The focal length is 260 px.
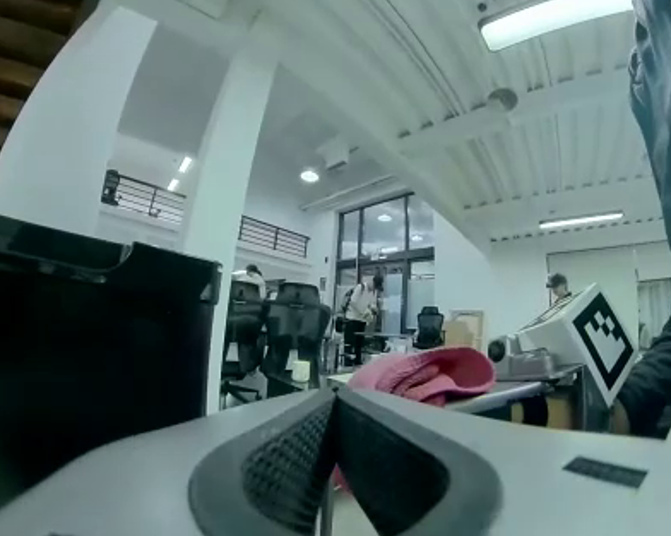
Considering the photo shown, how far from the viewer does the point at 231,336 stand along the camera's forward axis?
2.063m

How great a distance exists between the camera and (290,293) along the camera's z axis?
192.7 centimetres

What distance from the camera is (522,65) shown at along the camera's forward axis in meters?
1.319

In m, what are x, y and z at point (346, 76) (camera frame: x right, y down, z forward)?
(0.091, -1.490, 1.720)

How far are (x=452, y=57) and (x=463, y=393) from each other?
84.73 inches

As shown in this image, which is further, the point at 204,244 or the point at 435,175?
the point at 435,175

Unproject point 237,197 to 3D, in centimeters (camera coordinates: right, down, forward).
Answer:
(-44.7, -31.8, 110.3)

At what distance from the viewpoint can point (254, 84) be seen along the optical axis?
3.865 ft

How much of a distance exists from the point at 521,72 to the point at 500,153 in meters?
1.073

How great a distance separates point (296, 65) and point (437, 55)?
38.80 inches

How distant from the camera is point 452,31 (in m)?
1.218

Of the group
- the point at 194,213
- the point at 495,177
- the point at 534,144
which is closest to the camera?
the point at 194,213

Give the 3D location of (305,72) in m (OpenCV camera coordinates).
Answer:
(-0.200, -1.324, 1.486)

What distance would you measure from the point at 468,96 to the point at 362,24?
103.6 centimetres

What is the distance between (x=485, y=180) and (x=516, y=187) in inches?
19.13

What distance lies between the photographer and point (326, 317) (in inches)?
79.42

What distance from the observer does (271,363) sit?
6.438ft

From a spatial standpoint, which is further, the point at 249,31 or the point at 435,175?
the point at 435,175

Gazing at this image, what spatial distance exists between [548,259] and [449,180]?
3023 millimetres

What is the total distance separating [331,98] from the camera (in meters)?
1.668

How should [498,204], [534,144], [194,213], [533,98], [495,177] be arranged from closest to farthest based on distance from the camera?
[194,213]
[533,98]
[534,144]
[495,177]
[498,204]

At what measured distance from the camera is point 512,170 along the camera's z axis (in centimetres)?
260.3

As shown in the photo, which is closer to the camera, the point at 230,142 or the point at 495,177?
the point at 230,142
